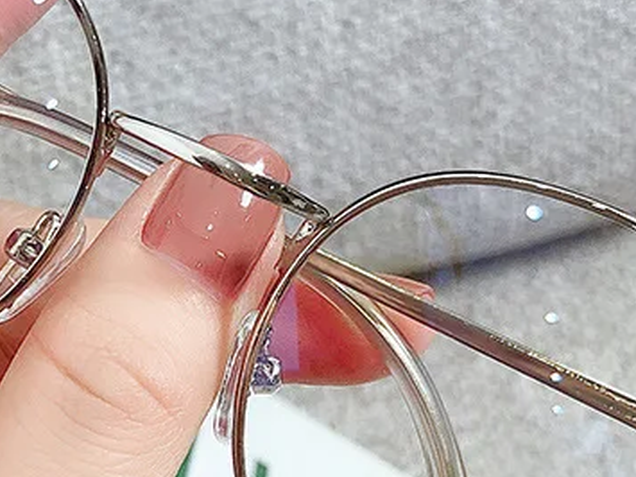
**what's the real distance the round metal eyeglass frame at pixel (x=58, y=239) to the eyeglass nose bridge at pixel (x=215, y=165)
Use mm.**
I'd say 20 millimetres.

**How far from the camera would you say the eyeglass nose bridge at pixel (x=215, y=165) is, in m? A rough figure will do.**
It's about 0.18 metres away.

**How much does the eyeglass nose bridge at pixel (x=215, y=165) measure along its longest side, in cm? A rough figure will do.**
About 2 centimetres.

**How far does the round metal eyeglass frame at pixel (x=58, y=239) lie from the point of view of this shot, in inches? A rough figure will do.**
Roughly 8 inches.

